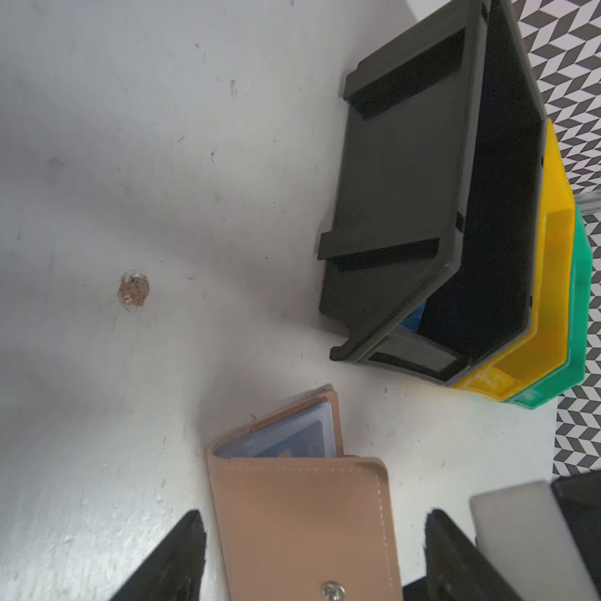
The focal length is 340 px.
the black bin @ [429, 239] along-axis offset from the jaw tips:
3 in
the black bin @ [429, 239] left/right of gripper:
right
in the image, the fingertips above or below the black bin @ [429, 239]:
below
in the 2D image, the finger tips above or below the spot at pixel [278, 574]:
above
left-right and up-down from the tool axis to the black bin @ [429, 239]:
right by 2 in, up by 2 in
